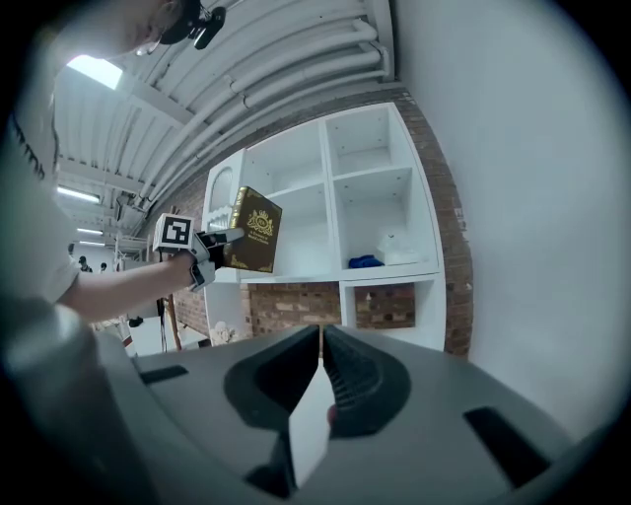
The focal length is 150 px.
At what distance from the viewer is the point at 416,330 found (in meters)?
0.50

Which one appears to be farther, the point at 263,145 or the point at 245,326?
the point at 245,326

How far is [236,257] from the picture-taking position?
341 mm

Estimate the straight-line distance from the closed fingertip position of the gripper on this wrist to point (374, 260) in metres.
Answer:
0.40

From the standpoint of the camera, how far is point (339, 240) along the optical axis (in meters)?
0.44

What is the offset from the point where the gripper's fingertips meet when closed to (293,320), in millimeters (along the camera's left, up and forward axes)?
(148, -337, 693)

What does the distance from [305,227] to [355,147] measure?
18.82 inches

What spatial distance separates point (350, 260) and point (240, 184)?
22.81 inches

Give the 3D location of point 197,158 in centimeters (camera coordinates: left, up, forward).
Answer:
(132.6, 101.4, 117.3)

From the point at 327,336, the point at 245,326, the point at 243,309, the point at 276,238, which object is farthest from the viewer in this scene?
the point at 243,309

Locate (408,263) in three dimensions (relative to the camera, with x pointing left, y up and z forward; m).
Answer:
(-0.246, -0.033, 0.378)

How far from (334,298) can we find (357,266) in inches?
12.39

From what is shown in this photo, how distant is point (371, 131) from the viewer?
537 mm

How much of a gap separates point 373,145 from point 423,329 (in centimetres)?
83.6

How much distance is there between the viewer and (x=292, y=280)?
1.558 feet

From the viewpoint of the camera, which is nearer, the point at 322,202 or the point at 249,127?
the point at 322,202

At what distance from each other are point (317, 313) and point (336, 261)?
1.464 ft

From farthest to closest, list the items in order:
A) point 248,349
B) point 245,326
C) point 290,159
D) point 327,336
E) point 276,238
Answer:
1. point 245,326
2. point 290,159
3. point 276,238
4. point 327,336
5. point 248,349

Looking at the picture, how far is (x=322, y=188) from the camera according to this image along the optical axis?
50.7cm

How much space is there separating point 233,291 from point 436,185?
127.3 cm

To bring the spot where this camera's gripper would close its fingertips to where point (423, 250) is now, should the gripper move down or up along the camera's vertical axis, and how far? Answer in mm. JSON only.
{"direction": "up", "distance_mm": 59}

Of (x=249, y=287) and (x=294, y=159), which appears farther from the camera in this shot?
(x=249, y=287)

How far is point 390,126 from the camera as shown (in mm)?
458

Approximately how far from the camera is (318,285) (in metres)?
0.77

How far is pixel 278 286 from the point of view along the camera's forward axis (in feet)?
2.77

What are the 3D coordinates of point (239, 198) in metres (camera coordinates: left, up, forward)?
(0.220, 0.145, 0.361)

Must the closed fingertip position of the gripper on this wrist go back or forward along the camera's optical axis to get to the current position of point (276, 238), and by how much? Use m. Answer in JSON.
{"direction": "forward", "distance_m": 0.341}
